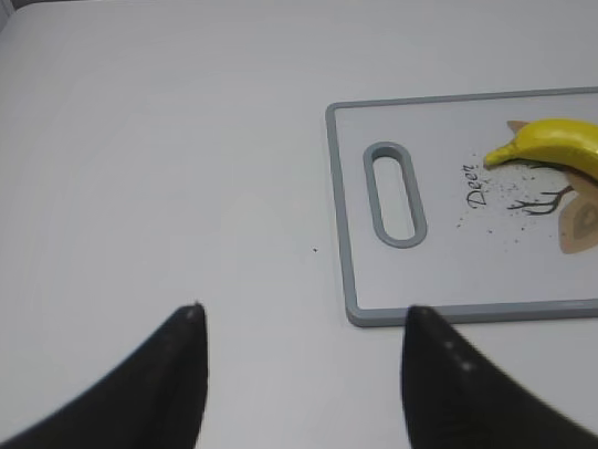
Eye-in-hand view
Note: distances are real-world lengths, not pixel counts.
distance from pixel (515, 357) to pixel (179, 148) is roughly 315mm
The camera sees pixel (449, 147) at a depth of 455mm.
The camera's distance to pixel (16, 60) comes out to 582mm.
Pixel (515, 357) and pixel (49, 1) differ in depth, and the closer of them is pixel (515, 357).
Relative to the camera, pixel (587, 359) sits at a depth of 345mm.
